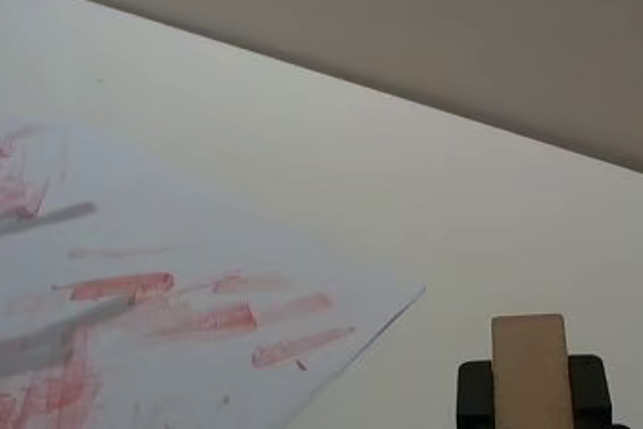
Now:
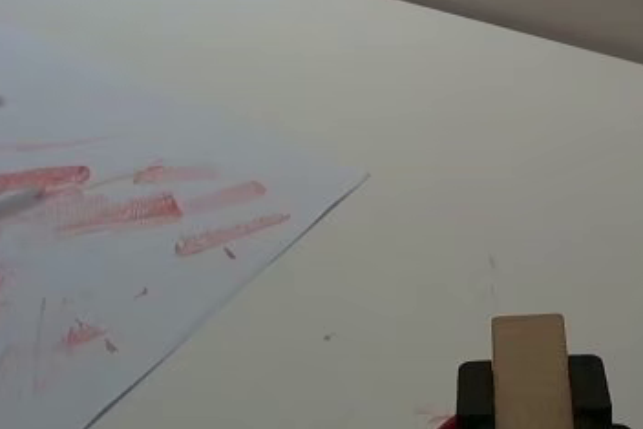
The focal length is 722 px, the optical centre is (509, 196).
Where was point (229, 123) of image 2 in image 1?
[296, 234]
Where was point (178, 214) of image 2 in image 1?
[253, 324]
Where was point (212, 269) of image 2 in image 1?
[285, 379]
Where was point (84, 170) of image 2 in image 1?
[169, 278]
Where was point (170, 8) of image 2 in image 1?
[241, 117]
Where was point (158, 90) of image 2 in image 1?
[231, 199]
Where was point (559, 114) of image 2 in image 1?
[597, 232]
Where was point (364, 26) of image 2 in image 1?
[416, 140]
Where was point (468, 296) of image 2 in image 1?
hidden
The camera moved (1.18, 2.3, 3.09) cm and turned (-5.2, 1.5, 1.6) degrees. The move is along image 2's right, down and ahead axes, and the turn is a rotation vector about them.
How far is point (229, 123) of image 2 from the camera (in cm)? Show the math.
In image 1: (296, 234)
Lens distortion: small
With the camera's turn undone = (296, 234) rotated by (5.2, -1.5, -1.6) degrees = (276, 175)
Shift in y = 175 - 123 = 52 px
Pixels from centre = 175 - 196 = -21 px
Depth = (focal length · move down - pixels from centre · move ahead) / shift = (722 · 2.3 - (-21) · 3.09) / 52 = (1660.6 - (-64.89)) / 52 = 1725.49 / 52 = 33.2 cm
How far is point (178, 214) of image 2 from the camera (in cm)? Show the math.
In image 1: (253, 324)
Lens distortion: small
With the camera's turn undone = (253, 324) rotated by (5.2, -1.5, -1.6) degrees = (238, 266)
Shift in x = 238 - 178 = 60 px
Pixels from centre = 238 - 509 = -271 px
Depth = (focal length · move right - pixels from centre · move ahead) / shift = (722 · 1.18 - (-271) · 3.09) / 60 = (851.96 - (-837.39)) / 60 = 1689.35 / 60 = 28.2 cm
